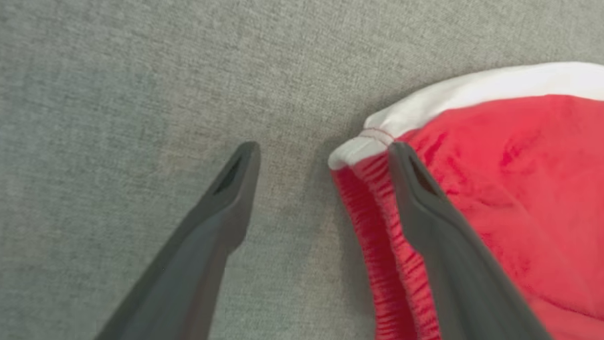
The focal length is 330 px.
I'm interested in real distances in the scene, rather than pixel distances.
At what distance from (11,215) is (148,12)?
0.244 feet

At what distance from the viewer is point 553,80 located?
6.28 inches

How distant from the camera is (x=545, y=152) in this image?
166mm

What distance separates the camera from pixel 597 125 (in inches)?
7.04

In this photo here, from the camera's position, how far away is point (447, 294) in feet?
0.230

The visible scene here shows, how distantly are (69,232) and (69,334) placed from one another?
38 millimetres

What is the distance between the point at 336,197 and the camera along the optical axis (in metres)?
0.135

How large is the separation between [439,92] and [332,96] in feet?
0.154

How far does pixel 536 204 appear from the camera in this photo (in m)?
0.167

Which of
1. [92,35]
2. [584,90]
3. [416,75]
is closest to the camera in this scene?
[92,35]

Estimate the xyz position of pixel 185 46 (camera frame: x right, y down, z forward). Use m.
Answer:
(-0.038, -0.040, 0.103)

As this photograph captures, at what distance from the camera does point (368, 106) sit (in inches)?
5.09

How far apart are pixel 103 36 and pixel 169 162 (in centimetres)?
4.3

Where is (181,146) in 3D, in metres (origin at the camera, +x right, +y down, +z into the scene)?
(-0.040, -0.008, 0.110)

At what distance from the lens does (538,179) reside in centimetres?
16.7

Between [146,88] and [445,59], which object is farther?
[445,59]

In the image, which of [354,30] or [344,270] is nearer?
[354,30]

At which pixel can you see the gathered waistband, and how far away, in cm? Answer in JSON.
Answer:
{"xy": [374, 238], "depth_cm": 12.5}
